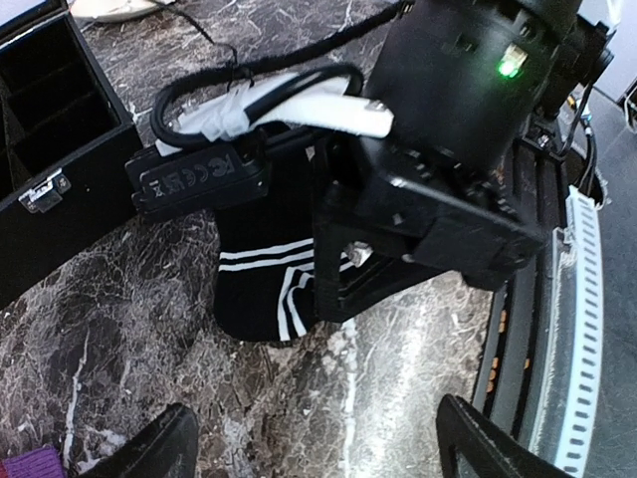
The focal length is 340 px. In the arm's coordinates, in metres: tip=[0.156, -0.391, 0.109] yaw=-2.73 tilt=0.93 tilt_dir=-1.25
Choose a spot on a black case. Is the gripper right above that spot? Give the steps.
Black case: pixel (70, 138)
Where the gripper would land: (295, 416)
Gap right in the image ≈ -0.180 m
Gap up in the image ≈ 0.176 m
Image right, in the arm's axes = (cos(yaw), sin(yaw)) = (cos(-2.73), sin(-2.73)) = (-0.916, -0.400)
Image up, in the arm's axes = (-sin(yaw), cos(yaw)) = (0.400, -0.916)
Move = gap right × image right + gap up × image up = -0.180 × (-0.916, -0.400) + 0.176 × (0.400, -0.916) = (0.235, -0.089) m
New position = tip + move = (0.156, -0.391) + (0.235, -0.089) = (0.391, -0.480) m
Distance to move = √(0.235² + (-0.089)²) = 0.251 m
Lined up (within 0.02 m)? 0.251 ≥ 0.02, so no
